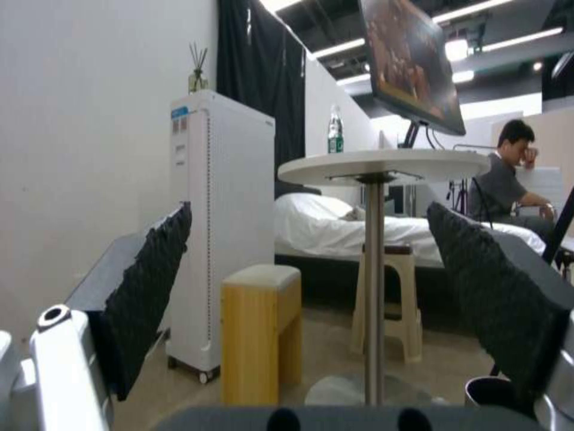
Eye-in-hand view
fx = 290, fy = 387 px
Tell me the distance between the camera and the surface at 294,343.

About 1.35 meters.

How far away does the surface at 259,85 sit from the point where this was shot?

About 2.67 meters.

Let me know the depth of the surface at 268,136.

About 1.70 meters.

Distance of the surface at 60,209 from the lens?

About 1.35 meters.

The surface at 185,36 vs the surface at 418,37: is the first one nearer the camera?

No.

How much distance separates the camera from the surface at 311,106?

About 3.61 meters.

